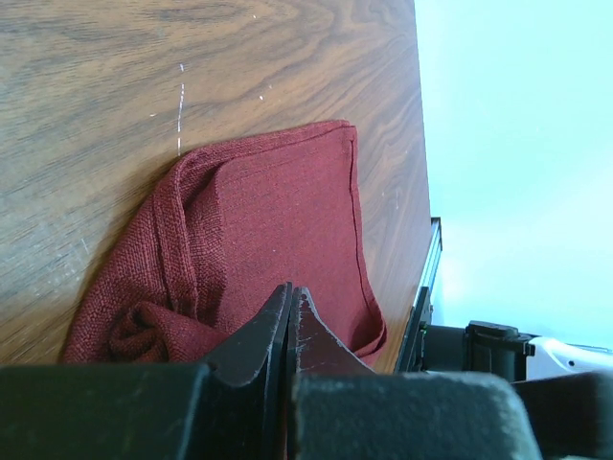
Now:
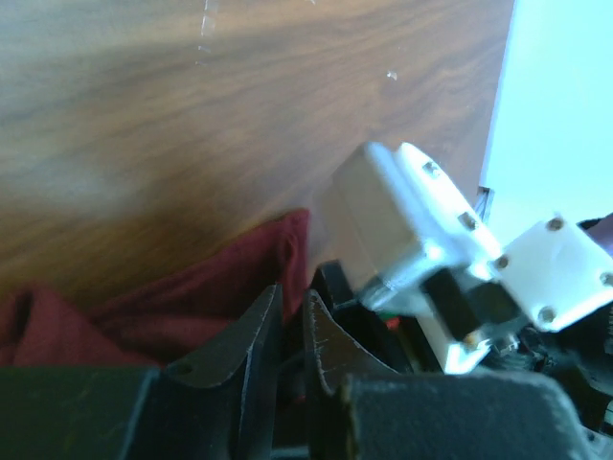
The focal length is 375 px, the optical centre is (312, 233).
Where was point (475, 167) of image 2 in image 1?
[424, 202]
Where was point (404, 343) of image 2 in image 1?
moved
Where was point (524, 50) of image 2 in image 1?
[436, 92]
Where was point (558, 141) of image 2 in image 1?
[487, 162]
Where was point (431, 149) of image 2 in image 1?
[387, 198]
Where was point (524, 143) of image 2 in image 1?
[458, 170]
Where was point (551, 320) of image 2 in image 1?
moved
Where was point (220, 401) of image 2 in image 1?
on the gripper
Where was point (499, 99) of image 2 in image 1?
[427, 137]
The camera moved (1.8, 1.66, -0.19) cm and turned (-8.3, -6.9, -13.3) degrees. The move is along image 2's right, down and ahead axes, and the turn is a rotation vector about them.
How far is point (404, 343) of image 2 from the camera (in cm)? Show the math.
Same point in image 1: it moved, so can't triangulate
Depth by eye ≈ 14.5 cm
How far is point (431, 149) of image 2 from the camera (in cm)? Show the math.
Same point in image 1: (387, 198)
Lens distortion: small
With the camera's turn undone = (387, 198) rotated by (8.3, 6.9, 13.3) degrees = (450, 165)
Disparity in x = 450 - 431 = 19 px
Pixels from centre = 450 - 312 = 138 px
Depth = (focal length × move right - pixels from centre × move ahead) / disparity = (375 × 1.8 - 138 × (-0.19)) / 19 = (675 - (-26.22)) / 19 = 701.22 / 19 = 36.9 cm
